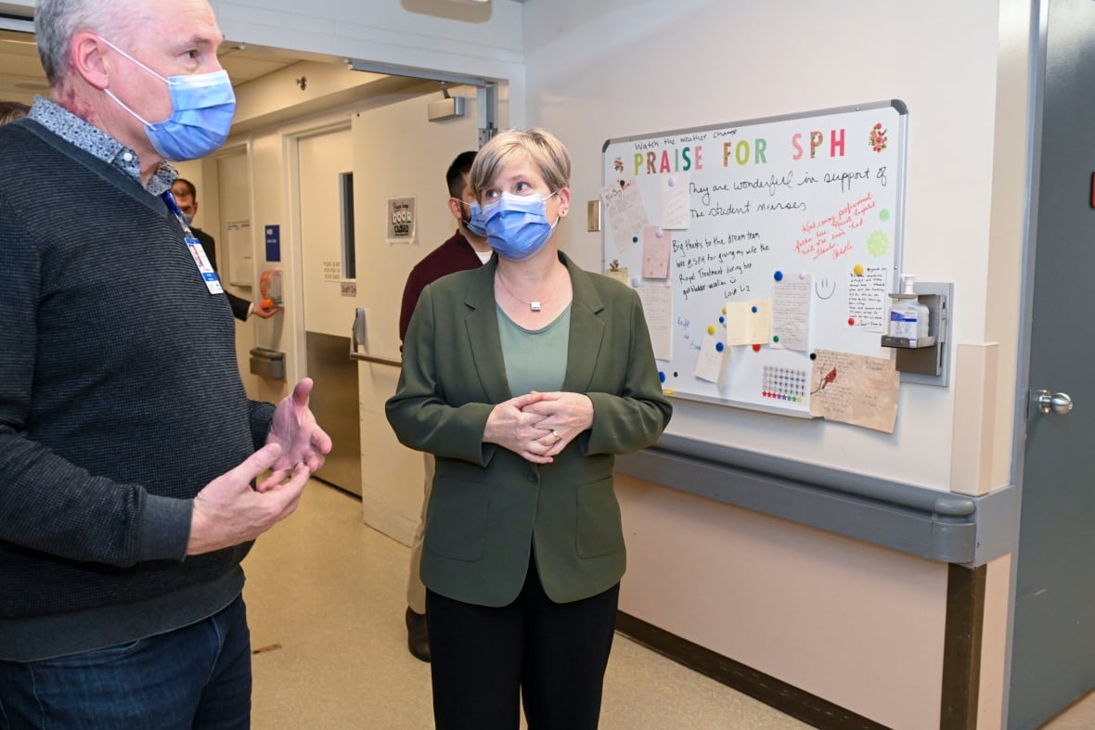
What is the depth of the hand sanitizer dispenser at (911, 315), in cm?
210.5
